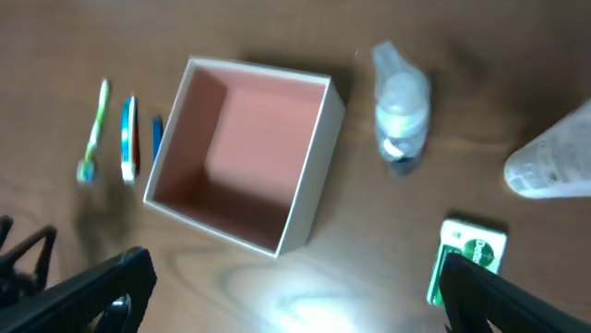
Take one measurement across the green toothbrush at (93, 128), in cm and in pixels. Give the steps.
Actual size ≈ 19.4 cm
Endpoints: (84, 182), (102, 80)
Size in the image = √((102 - 84)² + (182 - 80)²) = 104 px
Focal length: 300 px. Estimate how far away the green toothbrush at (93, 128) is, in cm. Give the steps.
Depth = focal length · actual size / size in the image = 300 · 19.4 / 104 = 56.0 cm
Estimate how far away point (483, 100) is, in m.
0.339
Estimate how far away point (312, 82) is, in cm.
32.4
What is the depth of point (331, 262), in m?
0.370
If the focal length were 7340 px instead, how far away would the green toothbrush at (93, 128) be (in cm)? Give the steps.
Depth = focal length · actual size / size in the image = 7340 · 19.4 / 104 = 1369.2 cm
